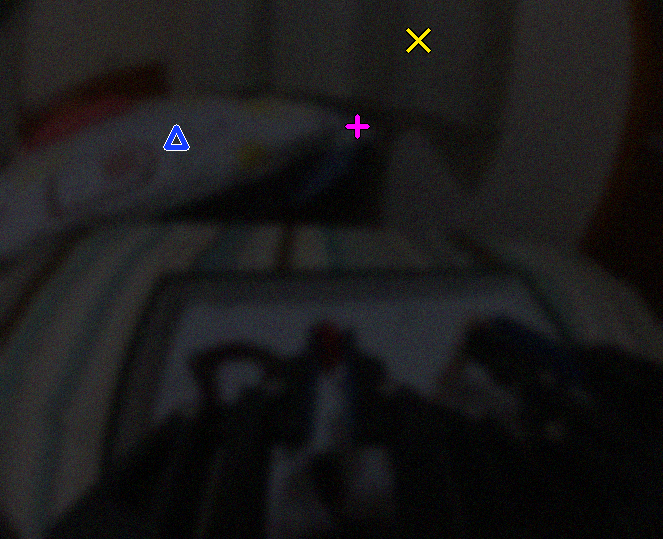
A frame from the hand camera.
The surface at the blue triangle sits 50.7 centimetres from the camera.
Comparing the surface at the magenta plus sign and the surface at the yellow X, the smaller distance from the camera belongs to the surface at the yellow X.
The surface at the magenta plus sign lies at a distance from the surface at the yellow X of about 33.3 centimetres.
